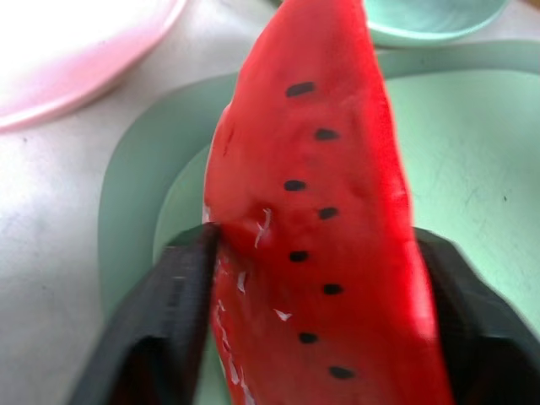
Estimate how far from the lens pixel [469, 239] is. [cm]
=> 15.8 cm
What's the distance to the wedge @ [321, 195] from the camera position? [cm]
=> 6.9 cm
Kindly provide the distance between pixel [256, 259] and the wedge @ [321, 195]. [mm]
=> 28 mm
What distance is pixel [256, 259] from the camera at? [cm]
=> 8.7 cm
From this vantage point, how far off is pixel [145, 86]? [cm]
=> 13.5 cm
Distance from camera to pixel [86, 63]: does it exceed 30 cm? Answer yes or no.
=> No
